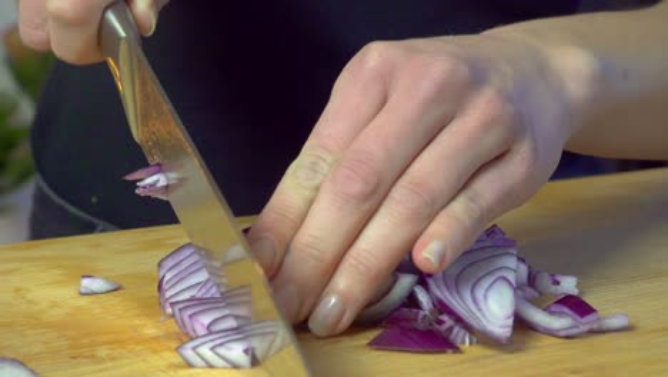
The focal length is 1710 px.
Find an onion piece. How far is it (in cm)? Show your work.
Pixel: (234, 346)
Edge pixels: (181, 356), (286, 337)
Size in the image = √((286 - 181)² + (356 - 337)²) = 107 px
Physical size ≈ 3.2 cm
Depth = focal length × physical size / size in the image = 1710 × 3.2 / 107 = 51.1 cm
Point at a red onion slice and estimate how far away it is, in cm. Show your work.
Pixel: (568, 317)
Edge pixels: (517, 313), (627, 323)
Size in the image = √((627 - 517)² + (323 - 313)²) = 110 px
Physical size ≈ 3.5 cm
Depth = focal length × physical size / size in the image = 1710 × 3.5 / 110 = 54.4 cm
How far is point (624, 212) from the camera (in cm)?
67.1
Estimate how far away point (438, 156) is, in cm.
53.3
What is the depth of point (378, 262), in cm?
52.7
